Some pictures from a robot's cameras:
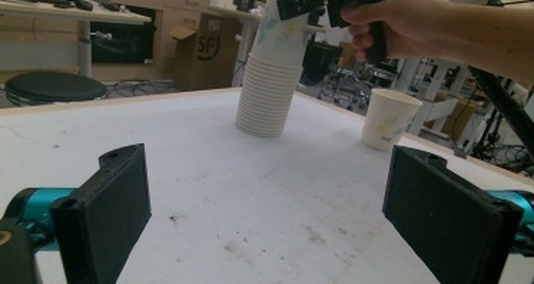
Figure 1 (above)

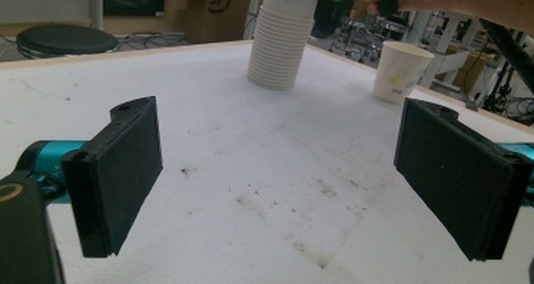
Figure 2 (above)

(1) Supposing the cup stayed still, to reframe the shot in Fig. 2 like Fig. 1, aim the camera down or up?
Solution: up
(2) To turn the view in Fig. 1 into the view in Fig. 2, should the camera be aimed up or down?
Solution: down
